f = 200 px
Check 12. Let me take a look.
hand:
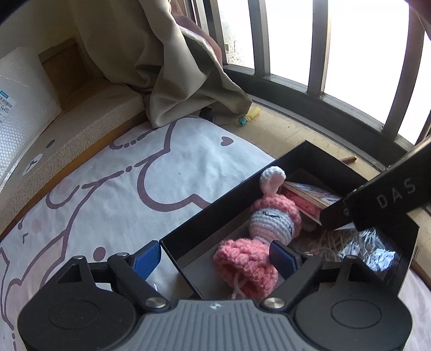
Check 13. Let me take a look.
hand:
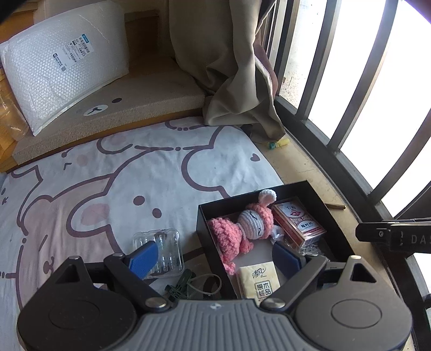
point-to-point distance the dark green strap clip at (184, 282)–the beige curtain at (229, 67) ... 50 cm
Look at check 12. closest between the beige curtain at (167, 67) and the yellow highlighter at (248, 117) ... the beige curtain
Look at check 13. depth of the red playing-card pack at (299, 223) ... 30 cm
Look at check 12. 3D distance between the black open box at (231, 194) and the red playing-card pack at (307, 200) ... 8 cm
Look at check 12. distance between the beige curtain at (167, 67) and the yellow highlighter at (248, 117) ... 21 cm
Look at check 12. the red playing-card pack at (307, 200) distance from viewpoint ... 18 cm
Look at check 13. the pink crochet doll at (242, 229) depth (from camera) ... 28 cm
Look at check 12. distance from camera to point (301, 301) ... 6 cm
